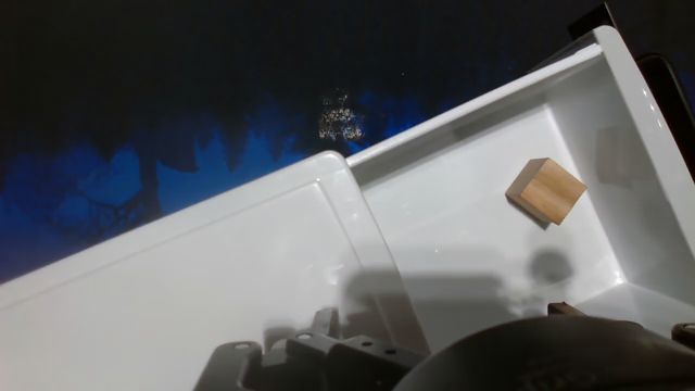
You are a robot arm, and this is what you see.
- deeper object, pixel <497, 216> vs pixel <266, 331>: Pixel <497, 216>.
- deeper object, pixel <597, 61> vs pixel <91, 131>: Pixel <91, 131>.
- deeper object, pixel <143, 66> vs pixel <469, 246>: Pixel <143, 66>.
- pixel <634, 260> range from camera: 31 centimeters.
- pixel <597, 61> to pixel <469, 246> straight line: 14 centimeters.
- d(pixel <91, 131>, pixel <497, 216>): 35 centimeters.
